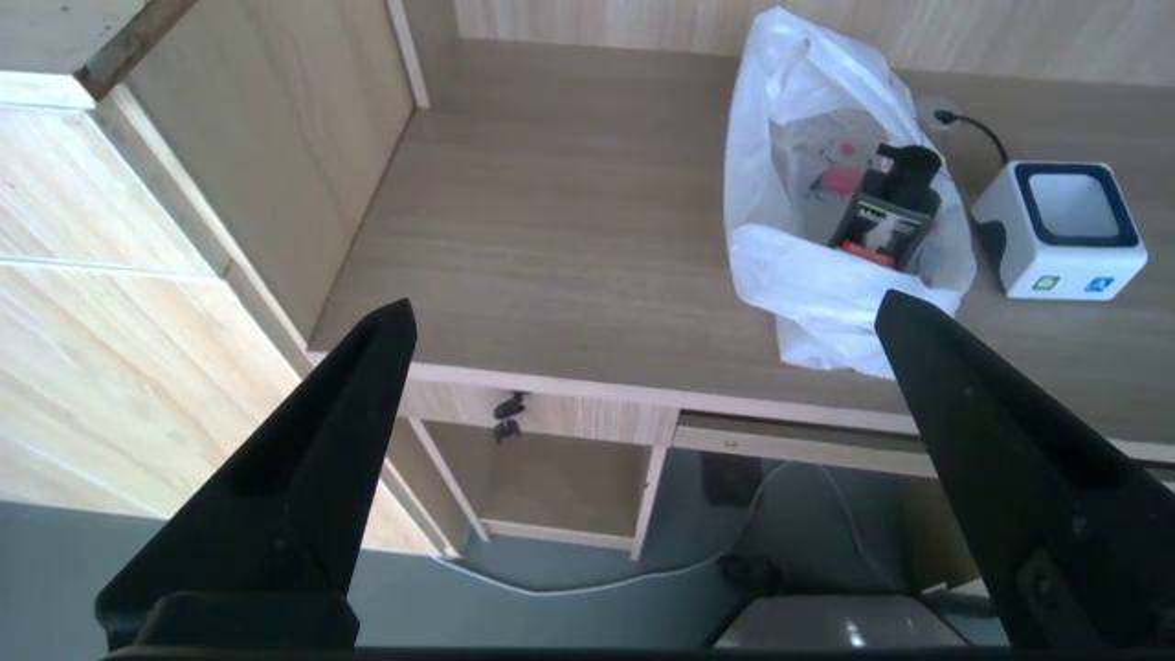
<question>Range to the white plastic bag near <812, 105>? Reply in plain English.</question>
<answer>The white plastic bag near <812, 105> is at a depth of 23.3 in.</answer>
